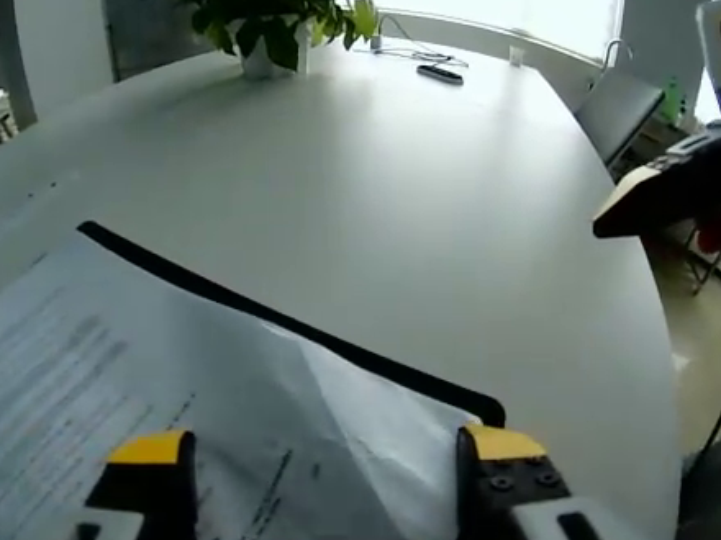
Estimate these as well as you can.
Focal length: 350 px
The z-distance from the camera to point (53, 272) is 167 mm.
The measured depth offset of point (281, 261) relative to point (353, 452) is 91 mm.
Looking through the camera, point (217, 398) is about 123 mm away.
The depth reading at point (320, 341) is 160 mm.
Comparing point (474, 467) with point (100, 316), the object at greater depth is point (100, 316).
